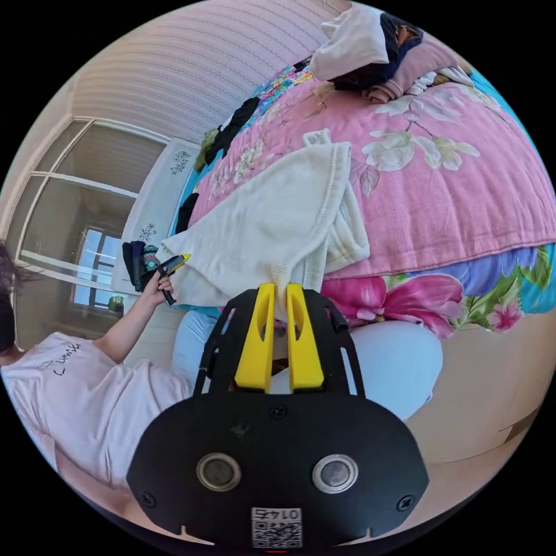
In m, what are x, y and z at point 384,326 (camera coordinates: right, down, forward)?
(0.131, 0.051, 0.169)

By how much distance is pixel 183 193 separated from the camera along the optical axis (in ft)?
4.841

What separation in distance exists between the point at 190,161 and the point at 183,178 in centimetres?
29.2

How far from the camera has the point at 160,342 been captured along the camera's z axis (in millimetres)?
1379

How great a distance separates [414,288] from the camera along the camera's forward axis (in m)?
0.145

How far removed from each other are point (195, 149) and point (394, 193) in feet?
8.029

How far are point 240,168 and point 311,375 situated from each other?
674mm

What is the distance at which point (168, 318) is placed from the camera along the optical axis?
4.811 feet

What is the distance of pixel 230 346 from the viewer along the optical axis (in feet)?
0.238

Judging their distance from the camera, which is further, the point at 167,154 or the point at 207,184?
the point at 167,154

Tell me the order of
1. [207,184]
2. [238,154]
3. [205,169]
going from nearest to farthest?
[238,154], [207,184], [205,169]

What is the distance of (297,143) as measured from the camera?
0.284 metres

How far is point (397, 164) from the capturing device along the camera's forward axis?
0.142 m

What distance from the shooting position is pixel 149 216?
4.116ft

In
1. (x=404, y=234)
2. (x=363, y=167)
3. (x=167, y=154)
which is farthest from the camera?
(x=167, y=154)

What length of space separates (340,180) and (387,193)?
62 millimetres

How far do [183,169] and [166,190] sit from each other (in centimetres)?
36.4

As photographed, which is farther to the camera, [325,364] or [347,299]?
[347,299]

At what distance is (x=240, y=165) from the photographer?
0.518 metres

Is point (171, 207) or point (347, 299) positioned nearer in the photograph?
point (347, 299)

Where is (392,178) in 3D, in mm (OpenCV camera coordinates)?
(145, -132, 148)

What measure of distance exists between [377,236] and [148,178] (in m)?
2.125

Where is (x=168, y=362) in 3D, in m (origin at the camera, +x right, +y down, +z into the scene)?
(-1.163, 0.835, 1.398)
